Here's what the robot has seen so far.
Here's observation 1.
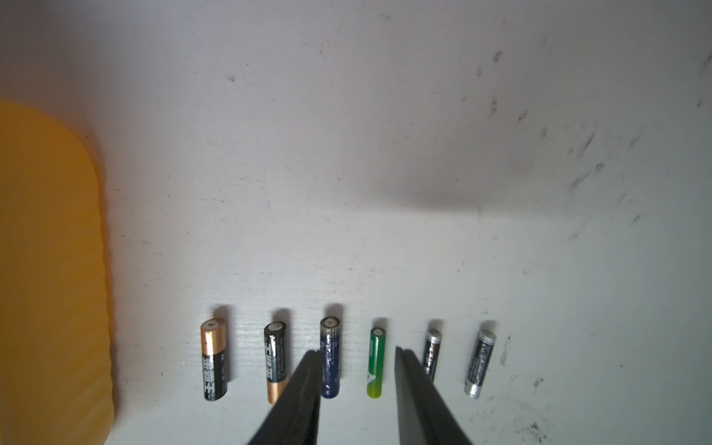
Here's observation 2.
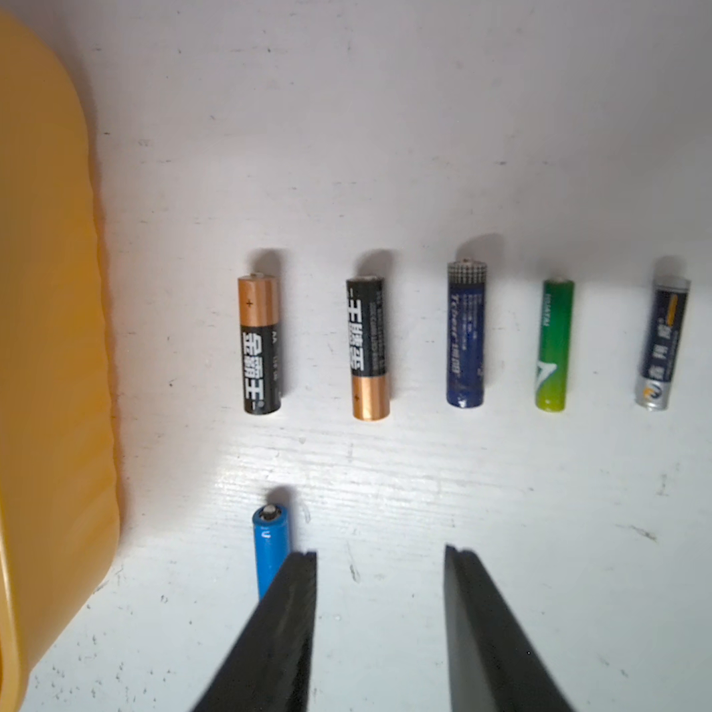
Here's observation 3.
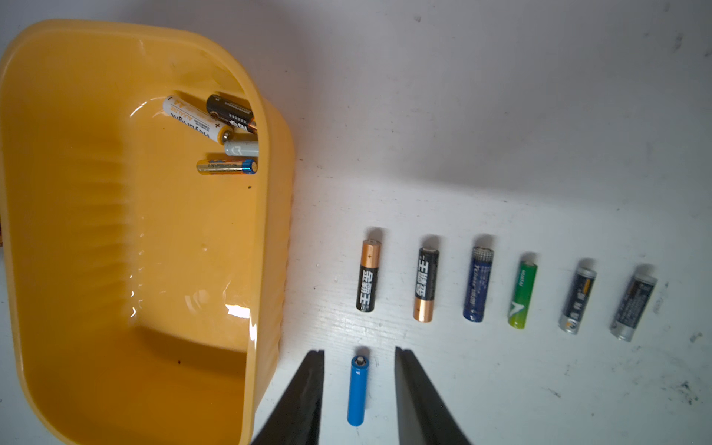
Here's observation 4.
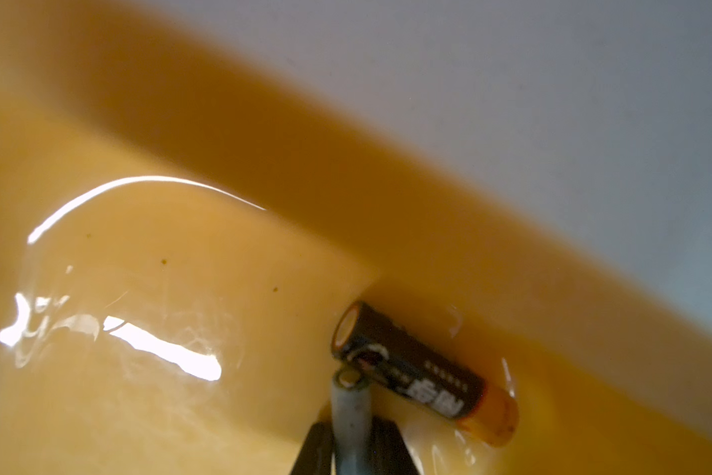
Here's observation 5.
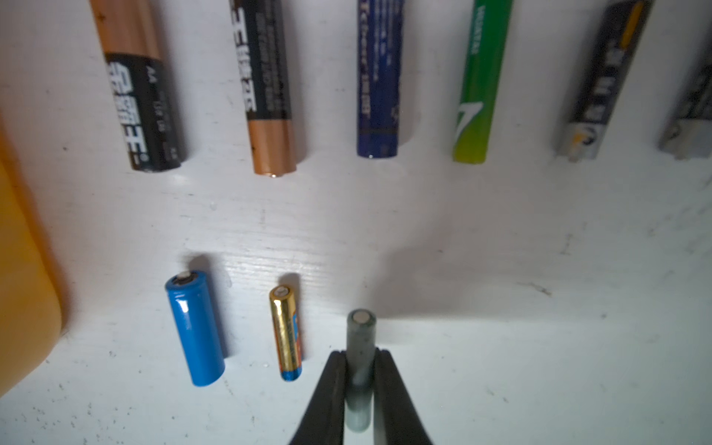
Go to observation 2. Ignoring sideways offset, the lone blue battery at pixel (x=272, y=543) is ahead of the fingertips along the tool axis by 6 cm.
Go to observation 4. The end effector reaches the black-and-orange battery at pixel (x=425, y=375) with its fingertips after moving 2 cm to the right, 3 cm up and 1 cm back.
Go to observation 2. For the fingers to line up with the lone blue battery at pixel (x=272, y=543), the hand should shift 4 cm to the left.
